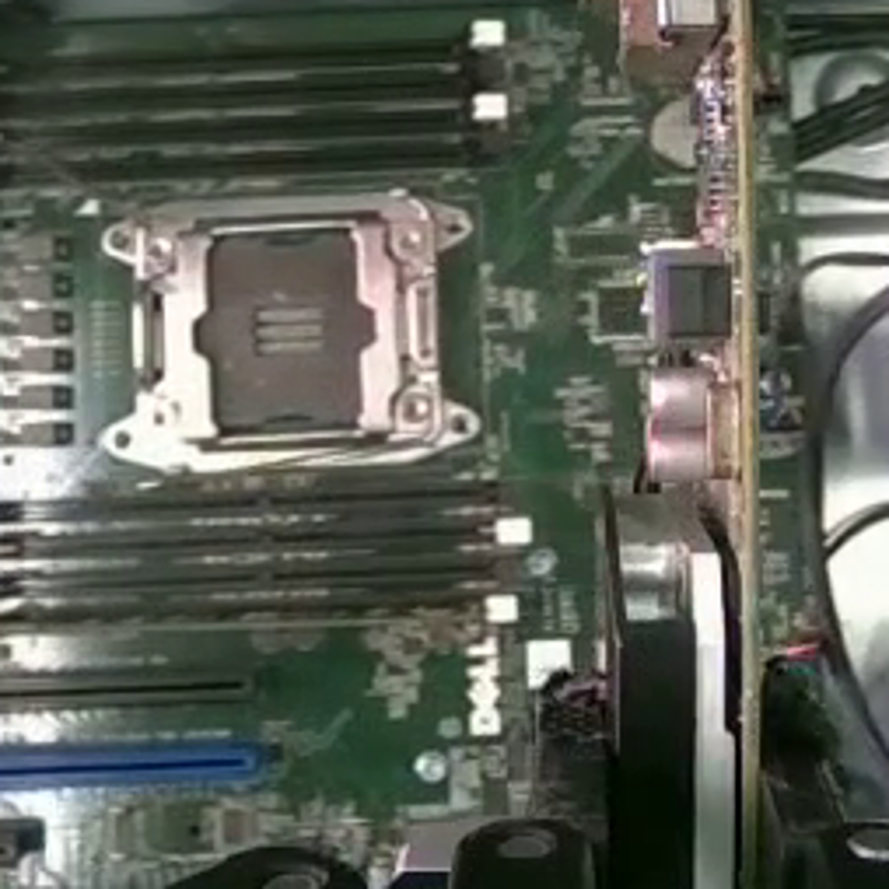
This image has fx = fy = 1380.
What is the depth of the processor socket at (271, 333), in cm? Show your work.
True size ≈ 8.3 cm
Edge pixels: (134, 339), (434, 327)
Size in the image = √((434 − 134)² + (339 − 327)²) = 300 px
Depth = focal length × true size / size in the image = 1380 × 8.3 / 300 = 38.2 cm
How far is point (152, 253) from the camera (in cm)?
38.3
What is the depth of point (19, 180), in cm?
38.7
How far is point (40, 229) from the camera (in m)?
0.39
